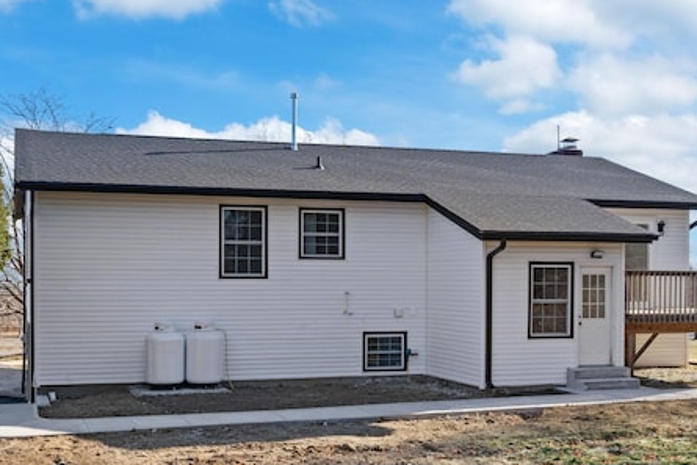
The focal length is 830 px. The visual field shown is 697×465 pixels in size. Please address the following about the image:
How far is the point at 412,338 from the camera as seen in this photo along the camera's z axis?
645 inches

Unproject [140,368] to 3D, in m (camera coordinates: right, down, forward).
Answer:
(-3.72, 2.44, 14.77)

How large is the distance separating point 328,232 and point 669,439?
25.4 ft

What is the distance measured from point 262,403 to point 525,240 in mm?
5285

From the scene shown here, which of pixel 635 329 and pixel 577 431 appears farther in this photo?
pixel 635 329

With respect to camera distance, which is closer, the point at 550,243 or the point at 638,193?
the point at 550,243

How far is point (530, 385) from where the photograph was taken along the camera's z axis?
48.0 feet

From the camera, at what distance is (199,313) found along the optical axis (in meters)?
15.2

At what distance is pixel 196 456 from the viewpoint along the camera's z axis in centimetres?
914

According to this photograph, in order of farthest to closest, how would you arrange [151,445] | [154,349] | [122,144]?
[122,144] → [154,349] → [151,445]

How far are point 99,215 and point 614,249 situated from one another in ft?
30.6

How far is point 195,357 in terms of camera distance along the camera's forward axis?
14.5 metres

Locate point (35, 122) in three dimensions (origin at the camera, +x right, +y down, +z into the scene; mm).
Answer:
(-11278, -3939, 30135)

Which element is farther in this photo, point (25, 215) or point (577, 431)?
point (25, 215)

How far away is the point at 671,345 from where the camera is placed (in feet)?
60.7

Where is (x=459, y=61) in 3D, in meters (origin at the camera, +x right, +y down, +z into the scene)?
(2.20, -3.37, 16.50)

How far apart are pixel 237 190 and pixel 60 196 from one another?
3.03 meters

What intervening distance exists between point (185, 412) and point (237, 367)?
3049mm

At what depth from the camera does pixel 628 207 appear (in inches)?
713

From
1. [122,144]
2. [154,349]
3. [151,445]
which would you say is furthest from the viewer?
[122,144]

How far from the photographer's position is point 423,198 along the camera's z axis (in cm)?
1618

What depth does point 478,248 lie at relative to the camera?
1455 centimetres

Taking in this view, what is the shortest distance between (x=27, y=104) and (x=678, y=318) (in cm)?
2370
